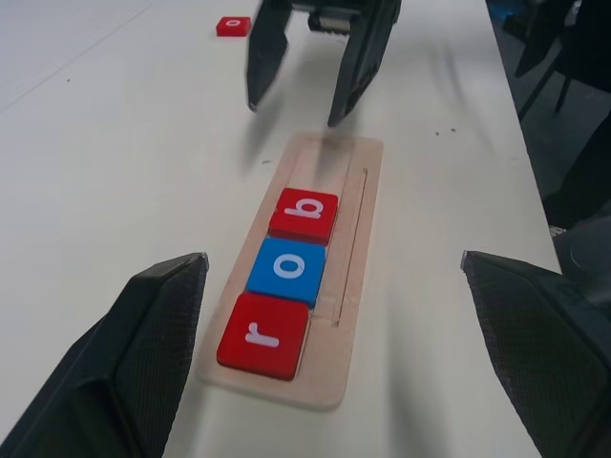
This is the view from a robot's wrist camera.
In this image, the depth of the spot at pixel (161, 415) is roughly 0.072 m.
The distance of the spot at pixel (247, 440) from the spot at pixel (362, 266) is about 0.091 m.
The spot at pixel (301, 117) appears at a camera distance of 0.272 m.
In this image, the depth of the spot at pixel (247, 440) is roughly 0.137 m.
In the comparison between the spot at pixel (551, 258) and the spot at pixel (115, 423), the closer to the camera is the spot at pixel (115, 423).
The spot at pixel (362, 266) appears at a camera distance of 0.186 m.
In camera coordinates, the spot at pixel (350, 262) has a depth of 0.187 m.
